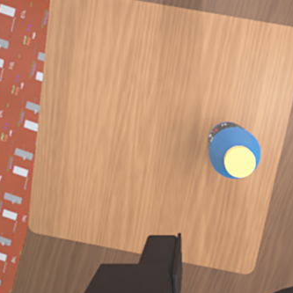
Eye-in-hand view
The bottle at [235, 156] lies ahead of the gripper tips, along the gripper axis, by 16.1 cm.
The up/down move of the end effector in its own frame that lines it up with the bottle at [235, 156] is 1.0 cm up.
